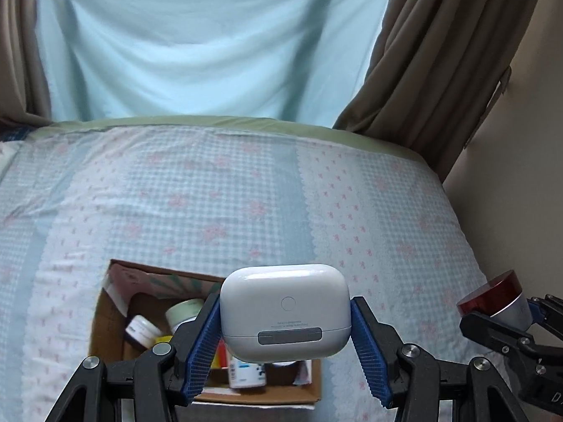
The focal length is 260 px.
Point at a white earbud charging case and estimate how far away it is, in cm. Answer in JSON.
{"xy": [284, 312], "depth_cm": 9.6}
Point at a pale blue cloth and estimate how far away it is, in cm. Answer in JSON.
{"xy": [204, 43], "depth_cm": 65.9}
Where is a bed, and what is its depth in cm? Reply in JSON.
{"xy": [246, 197], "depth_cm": 55.5}
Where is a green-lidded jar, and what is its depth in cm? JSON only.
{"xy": [184, 311], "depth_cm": 33.9}
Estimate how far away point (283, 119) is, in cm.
97.1
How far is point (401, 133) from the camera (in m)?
0.83
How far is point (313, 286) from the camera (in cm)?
10.1
